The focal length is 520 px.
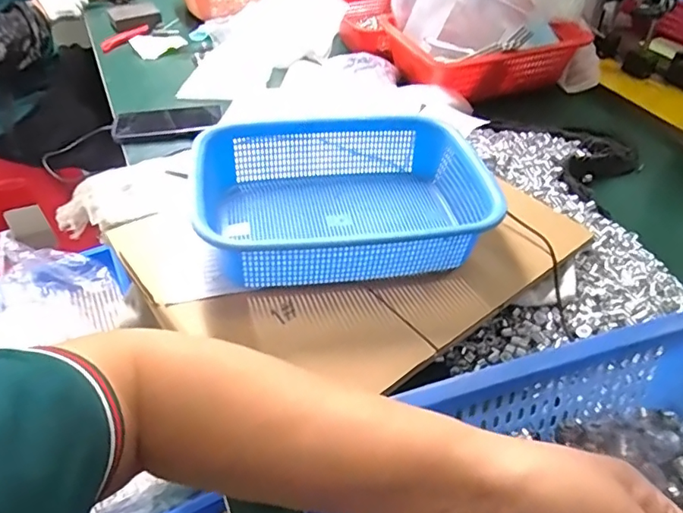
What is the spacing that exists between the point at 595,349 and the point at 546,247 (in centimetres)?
17.5

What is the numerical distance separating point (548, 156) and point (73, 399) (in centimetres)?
66.9

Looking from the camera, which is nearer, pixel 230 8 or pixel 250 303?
pixel 250 303

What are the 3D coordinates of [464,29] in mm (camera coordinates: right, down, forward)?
(196, -364, 828)

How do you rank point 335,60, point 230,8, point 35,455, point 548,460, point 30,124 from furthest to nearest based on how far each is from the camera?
point 30,124 > point 230,8 > point 335,60 > point 548,460 > point 35,455

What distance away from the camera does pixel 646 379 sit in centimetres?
42.0

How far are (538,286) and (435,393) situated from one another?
22.7cm

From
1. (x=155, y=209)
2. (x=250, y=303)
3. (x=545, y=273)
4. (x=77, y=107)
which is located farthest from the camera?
(x=77, y=107)

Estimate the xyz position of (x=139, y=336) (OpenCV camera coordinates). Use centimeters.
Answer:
(-12.2, 4.8, 31.3)

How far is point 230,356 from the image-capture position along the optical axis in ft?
1.01

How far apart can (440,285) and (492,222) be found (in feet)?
0.27

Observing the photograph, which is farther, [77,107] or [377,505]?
[77,107]

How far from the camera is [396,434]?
26.7 centimetres

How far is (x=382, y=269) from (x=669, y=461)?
0.27 m

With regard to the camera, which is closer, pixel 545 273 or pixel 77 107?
pixel 545 273

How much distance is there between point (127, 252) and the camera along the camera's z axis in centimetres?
66.8

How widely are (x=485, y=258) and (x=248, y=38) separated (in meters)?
0.68

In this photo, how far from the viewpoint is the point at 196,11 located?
106.0cm

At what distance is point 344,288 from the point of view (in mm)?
489

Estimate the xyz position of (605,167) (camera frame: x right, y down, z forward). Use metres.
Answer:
(0.370, -0.125, 0.727)

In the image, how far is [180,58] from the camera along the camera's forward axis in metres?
1.00

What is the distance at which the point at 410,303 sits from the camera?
48.5 cm

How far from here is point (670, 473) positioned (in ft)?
1.22
